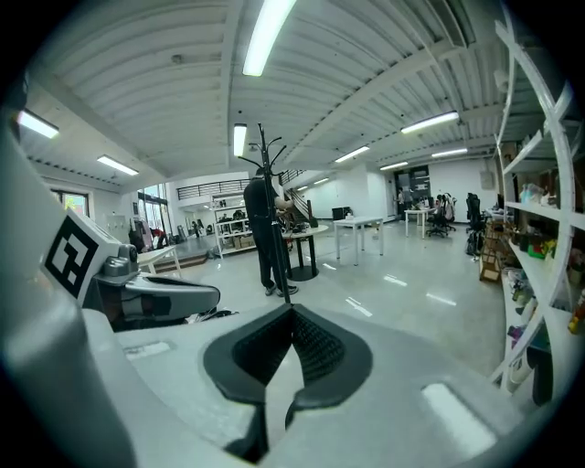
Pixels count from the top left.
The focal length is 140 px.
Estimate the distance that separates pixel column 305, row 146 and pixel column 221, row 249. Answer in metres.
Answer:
3.85 meters.
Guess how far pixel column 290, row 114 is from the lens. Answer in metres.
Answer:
2.09 meters.
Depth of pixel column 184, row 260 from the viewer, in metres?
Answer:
3.40 meters.
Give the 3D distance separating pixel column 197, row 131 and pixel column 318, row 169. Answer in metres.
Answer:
4.00 meters.
